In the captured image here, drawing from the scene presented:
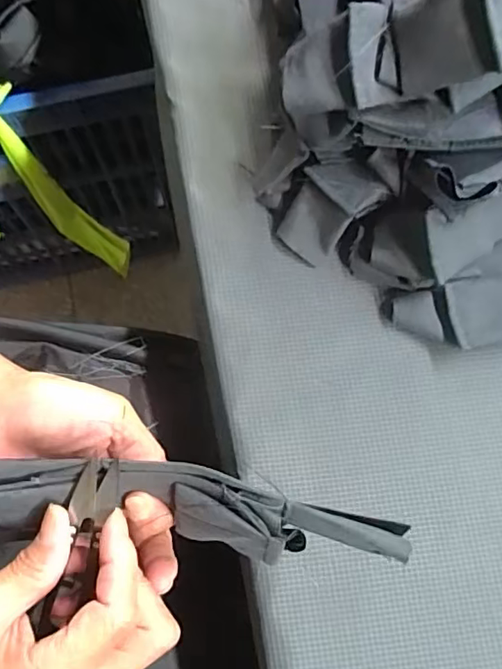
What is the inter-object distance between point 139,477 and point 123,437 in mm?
25

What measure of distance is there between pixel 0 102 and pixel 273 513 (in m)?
0.760

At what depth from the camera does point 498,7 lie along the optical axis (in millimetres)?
262

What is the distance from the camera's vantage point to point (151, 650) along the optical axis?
0.654ft

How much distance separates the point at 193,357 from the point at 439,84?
0.279 metres

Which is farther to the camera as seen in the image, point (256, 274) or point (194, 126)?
point (194, 126)

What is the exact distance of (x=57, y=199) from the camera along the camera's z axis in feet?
3.040

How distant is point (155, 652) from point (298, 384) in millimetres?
194

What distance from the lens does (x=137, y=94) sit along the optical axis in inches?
31.50

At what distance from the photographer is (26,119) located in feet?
2.670

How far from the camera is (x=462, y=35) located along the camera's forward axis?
27.2 centimetres

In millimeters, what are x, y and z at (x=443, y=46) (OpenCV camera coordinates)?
(92, -135, 278)

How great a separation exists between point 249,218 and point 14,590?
279 mm

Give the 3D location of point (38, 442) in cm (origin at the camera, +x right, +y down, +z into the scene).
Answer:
(-9.5, 4.9, 23.8)

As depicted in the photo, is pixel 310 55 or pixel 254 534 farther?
pixel 310 55

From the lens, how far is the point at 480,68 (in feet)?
0.906

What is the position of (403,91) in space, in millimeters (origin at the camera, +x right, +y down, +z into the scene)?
(81, -126, 306)

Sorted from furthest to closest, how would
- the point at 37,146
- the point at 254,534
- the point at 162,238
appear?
the point at 162,238 > the point at 37,146 > the point at 254,534

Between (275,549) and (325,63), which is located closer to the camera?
(275,549)

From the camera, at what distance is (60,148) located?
0.905m

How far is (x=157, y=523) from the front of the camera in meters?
0.244

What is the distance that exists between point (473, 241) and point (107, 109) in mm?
641

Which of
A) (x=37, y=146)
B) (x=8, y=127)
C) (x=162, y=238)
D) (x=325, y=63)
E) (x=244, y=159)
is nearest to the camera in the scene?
(x=325, y=63)
